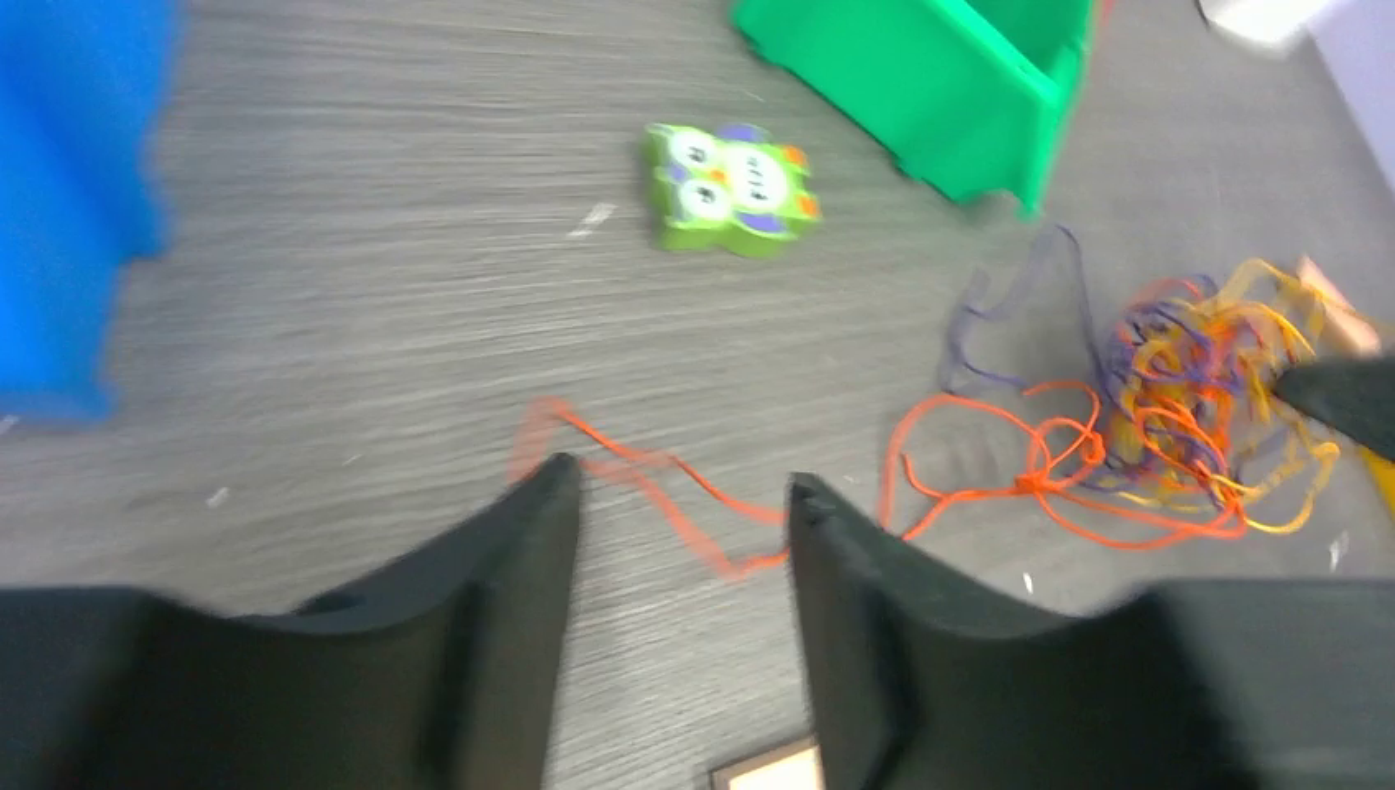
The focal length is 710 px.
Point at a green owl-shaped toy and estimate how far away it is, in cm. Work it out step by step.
Location: (734, 204)
Edge pixels: (733, 124), (733, 252)
Span in the image = 252 - 124 = 128 px
Actual span ≈ 5.5 cm
Depth = focal length · actual span / span in the image = 710 · 5.5 / 128 = 30.5 cm
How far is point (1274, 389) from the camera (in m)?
0.277
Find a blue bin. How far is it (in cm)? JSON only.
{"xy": [84, 48], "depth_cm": 16.6}
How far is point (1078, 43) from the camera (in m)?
0.367
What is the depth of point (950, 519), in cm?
30.3
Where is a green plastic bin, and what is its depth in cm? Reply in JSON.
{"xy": [951, 74], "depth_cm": 30.6}
